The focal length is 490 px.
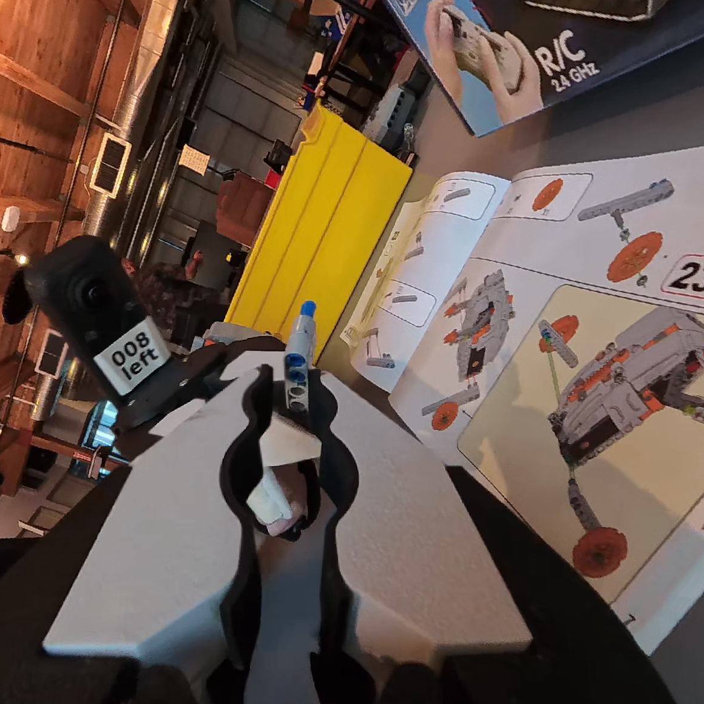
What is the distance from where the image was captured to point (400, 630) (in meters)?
0.063

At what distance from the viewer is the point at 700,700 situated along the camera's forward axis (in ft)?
0.308

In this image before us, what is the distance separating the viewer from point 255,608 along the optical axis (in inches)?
13.07

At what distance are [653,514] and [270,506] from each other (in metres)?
0.133

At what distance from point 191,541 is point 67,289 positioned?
19.7 centimetres

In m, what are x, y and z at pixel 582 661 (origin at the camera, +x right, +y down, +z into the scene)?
(0.029, 0.040, 0.061)

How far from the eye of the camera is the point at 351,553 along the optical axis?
0.241ft

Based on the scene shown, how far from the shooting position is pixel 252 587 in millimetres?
71

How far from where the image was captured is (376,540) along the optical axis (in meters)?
0.076

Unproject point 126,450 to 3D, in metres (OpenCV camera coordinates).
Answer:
(-0.105, 0.046, 0.207)

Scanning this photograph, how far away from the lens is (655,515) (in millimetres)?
119

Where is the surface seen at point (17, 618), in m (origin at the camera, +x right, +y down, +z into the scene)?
(-0.046, 0.037, 0.058)

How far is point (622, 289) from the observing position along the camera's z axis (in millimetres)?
164

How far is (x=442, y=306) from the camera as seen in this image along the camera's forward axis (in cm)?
25.7
